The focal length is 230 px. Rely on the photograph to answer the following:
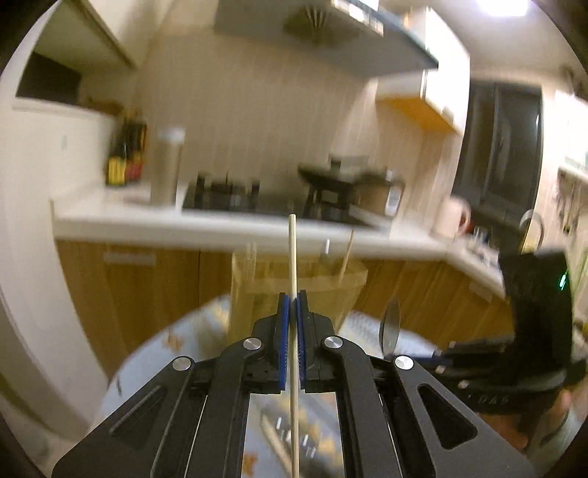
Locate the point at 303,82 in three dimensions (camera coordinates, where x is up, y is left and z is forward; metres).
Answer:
(0.802, -0.049, 0.913)

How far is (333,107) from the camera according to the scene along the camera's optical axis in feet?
3.371

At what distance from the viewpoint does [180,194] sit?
65.2cm

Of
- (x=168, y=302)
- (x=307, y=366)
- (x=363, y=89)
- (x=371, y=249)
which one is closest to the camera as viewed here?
(x=307, y=366)

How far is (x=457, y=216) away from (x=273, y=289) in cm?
117.3

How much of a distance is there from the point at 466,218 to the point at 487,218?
0.486 metres

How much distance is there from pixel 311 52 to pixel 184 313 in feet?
4.054

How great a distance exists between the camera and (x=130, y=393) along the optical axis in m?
0.182

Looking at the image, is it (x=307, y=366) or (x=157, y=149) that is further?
(x=157, y=149)

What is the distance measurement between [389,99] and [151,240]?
1.322m

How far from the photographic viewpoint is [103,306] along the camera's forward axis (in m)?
0.427

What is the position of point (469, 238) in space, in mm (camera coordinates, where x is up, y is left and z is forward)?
(37, -1177, 1176)

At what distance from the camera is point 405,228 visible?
3.386ft

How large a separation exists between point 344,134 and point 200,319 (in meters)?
1.144

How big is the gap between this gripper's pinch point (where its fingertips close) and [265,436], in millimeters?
205

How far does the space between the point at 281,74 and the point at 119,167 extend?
0.821 metres

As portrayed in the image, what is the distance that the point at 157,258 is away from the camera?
0.447 metres

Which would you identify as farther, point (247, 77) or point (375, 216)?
point (375, 216)

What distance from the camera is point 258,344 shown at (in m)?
0.076

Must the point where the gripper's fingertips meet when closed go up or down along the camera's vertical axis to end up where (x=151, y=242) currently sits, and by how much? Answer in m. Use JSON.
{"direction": "up", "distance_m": 0.037}

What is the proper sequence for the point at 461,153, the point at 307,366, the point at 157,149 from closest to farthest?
the point at 307,366
the point at 157,149
the point at 461,153

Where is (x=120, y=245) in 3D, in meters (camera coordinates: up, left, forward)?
(-0.004, 0.386, 0.396)

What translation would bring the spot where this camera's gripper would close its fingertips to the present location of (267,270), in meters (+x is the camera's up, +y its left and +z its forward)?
(-0.002, 0.037, 0.187)

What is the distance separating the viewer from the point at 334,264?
35.7 cm

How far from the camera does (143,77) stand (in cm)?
61.8

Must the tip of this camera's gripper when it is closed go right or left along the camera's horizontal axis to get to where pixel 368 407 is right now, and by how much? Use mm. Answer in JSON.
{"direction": "right", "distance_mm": 21}

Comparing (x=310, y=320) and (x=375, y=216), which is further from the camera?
(x=375, y=216)
